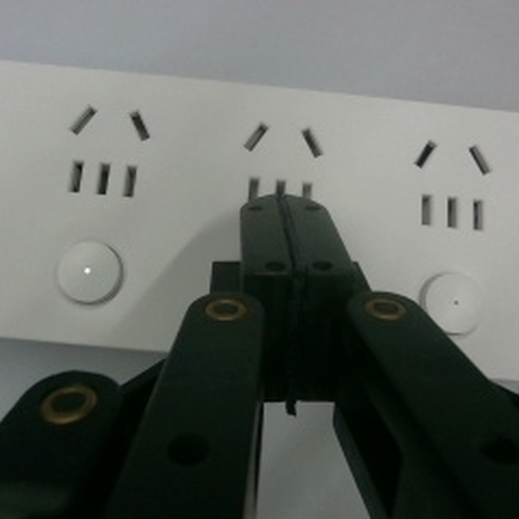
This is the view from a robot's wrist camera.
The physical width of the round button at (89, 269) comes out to 0.015 meters.
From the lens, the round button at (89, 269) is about 0.107 meters away.
